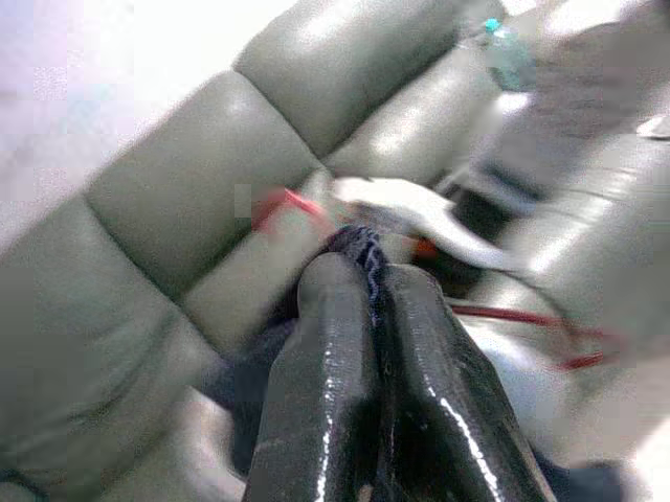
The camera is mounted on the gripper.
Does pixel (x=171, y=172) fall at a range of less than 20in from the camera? No
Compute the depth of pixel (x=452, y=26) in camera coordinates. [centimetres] Around 97.5cm.
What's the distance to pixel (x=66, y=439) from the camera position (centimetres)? Close to 86.6cm.
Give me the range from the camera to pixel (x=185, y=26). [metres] 1.046m, roughly.
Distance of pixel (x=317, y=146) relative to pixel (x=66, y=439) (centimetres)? It's about 82.0cm.
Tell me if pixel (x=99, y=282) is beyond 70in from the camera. No
